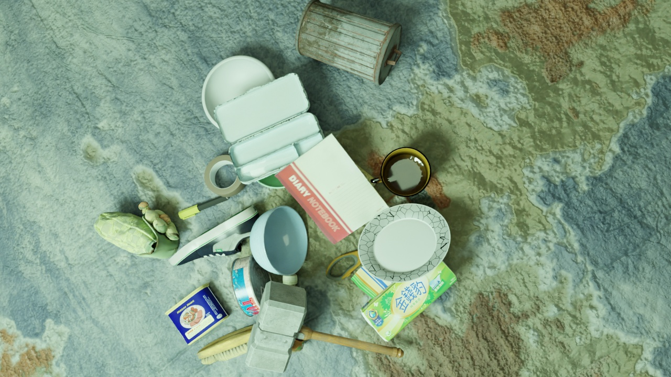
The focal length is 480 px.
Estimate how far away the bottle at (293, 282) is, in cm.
106.6
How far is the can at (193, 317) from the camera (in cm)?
110.6
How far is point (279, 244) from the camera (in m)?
1.006
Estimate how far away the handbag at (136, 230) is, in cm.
110.9
